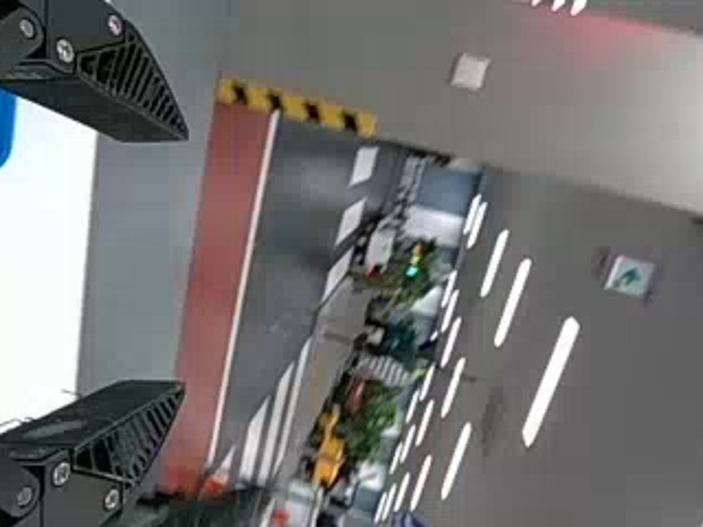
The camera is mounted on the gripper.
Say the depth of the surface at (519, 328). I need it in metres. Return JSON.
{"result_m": 6.080}
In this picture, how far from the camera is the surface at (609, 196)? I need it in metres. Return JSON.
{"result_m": 4.245}
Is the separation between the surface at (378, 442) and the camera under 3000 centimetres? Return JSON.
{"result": true}
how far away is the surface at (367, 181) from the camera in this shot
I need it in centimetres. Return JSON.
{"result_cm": 874.1}
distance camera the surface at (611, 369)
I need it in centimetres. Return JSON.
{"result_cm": 330.7}
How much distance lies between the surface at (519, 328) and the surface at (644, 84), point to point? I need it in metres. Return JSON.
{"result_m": 4.500}
